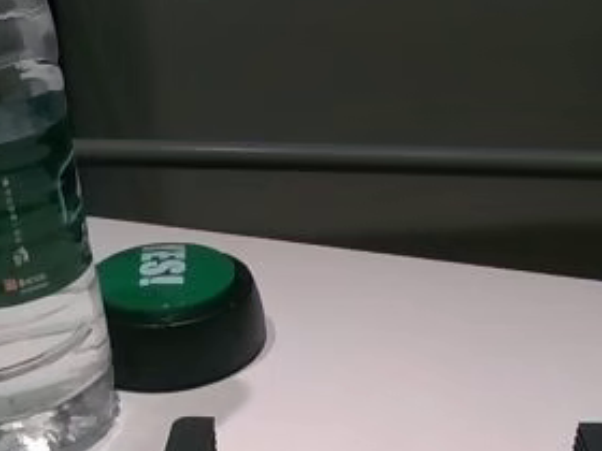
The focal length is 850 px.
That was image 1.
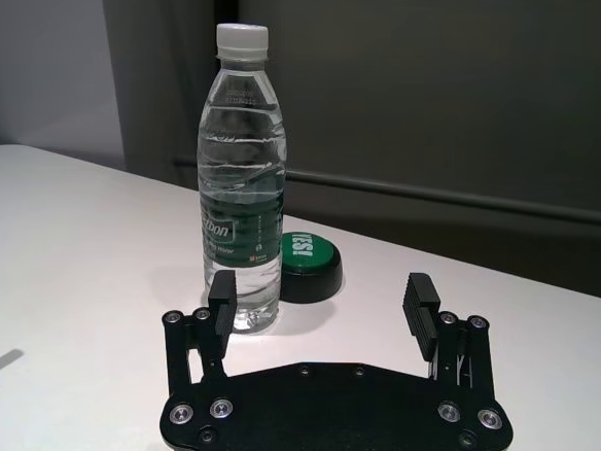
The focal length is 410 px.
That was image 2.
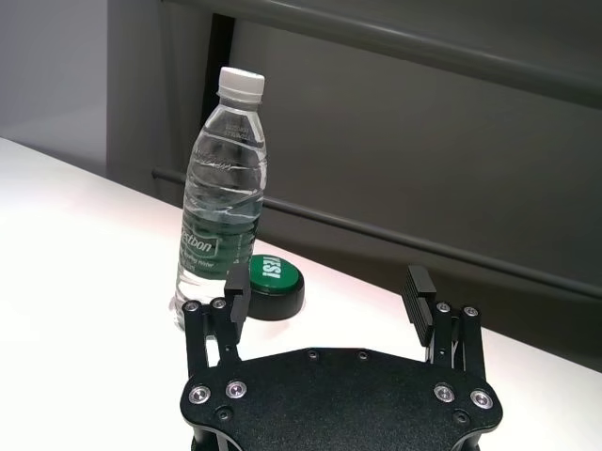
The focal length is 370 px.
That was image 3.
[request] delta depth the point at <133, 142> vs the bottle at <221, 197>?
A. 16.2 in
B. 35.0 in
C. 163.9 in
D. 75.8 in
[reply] A
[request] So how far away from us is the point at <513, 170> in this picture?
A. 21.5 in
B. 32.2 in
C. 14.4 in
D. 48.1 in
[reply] B
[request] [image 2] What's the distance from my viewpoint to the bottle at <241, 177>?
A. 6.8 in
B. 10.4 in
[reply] B
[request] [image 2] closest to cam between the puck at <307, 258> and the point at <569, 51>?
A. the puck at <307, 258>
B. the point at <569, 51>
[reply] A
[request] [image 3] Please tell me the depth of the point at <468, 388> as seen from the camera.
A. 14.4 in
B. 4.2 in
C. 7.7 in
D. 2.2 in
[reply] B
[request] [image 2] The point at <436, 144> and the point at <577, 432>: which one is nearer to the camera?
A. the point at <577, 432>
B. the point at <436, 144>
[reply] A
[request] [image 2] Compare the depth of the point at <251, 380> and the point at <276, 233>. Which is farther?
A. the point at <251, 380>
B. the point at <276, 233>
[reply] B
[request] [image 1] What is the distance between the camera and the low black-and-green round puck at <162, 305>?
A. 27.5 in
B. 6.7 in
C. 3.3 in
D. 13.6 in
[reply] D
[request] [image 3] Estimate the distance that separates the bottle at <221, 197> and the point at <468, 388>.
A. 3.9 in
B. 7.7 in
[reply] B
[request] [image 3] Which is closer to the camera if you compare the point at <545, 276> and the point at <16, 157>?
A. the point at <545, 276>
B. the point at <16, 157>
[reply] B
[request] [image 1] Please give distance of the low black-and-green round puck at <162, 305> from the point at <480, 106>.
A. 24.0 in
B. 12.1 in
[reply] A
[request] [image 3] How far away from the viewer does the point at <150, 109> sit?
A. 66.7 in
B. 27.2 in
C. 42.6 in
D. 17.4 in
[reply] B
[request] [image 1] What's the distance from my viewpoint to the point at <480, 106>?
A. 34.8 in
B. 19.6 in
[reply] A
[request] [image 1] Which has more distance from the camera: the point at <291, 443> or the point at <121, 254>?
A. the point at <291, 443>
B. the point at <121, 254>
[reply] B
